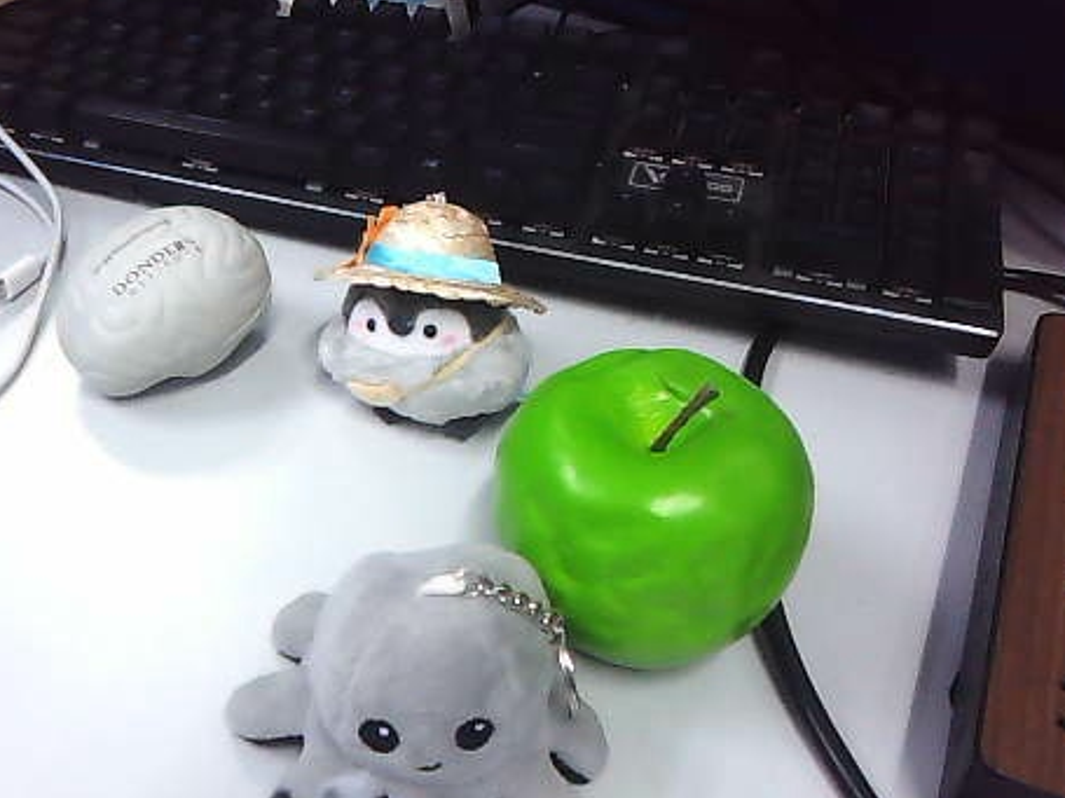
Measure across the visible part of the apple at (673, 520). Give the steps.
True span ≈ 7.7 cm
Edges: (572, 368), (747, 631)
Span in pixels = √((747 - 572)² + (631 - 368)²) = 316 px
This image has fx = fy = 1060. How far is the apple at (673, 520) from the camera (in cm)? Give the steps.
Distance from the camera = focal length × true span / span in pixels = 1060 × 7.7 / 316 = 25.8 cm
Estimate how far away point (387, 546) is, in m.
0.316
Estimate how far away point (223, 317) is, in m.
0.344
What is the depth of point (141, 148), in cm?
43.4
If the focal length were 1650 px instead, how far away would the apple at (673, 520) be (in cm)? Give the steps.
Distance from the camera = focal length × true span / span in pixels = 1650 × 7.7 / 316 = 40.2 cm
